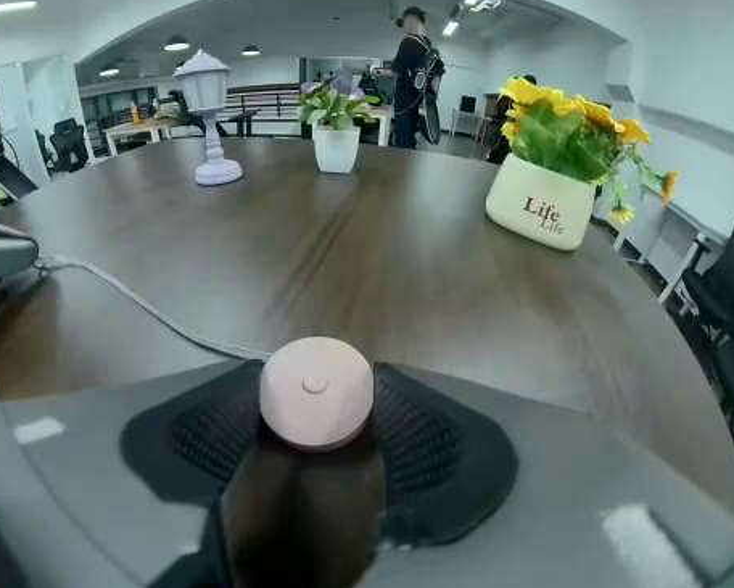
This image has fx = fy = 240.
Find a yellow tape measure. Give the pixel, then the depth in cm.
I don't see any yellow tape measure in this image.
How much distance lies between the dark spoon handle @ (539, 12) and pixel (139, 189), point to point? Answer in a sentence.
I can't answer that: there isn't a dark spoon handle in the photo.
